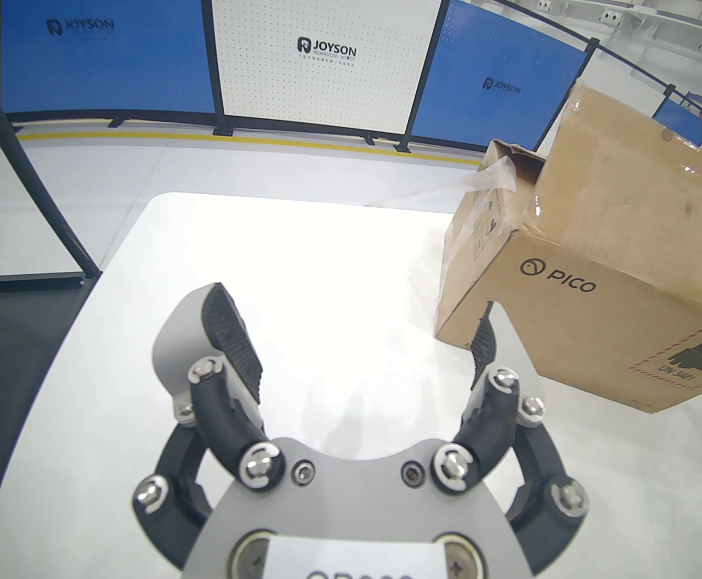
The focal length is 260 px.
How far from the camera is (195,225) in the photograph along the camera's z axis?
1.218ft

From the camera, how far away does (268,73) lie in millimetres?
1740

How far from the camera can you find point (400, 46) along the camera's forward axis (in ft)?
5.890

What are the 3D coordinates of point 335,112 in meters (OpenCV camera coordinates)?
(-0.177, -1.421, 2.041)

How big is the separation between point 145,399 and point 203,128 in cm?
233.4

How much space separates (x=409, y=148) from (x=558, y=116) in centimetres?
155.8

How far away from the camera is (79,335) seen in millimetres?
243

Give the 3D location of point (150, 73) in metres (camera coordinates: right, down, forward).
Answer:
(-1.337, -1.395, 1.546)

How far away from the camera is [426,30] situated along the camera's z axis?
175.0 centimetres

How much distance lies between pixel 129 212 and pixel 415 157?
2.144 metres

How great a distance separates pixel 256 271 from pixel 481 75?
2.703 meters

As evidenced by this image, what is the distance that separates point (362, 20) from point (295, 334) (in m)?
2.293

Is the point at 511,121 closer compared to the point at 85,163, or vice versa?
the point at 85,163

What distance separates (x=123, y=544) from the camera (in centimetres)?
15.4

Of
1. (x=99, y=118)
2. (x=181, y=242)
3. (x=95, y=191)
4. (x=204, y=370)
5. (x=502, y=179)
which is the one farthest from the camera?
(x=99, y=118)

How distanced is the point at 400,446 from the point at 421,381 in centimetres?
6.9

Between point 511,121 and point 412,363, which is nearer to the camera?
point 412,363

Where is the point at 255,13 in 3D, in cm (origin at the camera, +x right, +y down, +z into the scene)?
(-63.3, -170.7, 148.2)

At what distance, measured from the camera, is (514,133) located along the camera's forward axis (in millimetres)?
2511

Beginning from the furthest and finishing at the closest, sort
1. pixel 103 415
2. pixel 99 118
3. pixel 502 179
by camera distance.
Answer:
pixel 99 118
pixel 502 179
pixel 103 415

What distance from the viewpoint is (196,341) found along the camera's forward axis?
0.076m

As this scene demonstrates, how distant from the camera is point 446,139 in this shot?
2.419 m
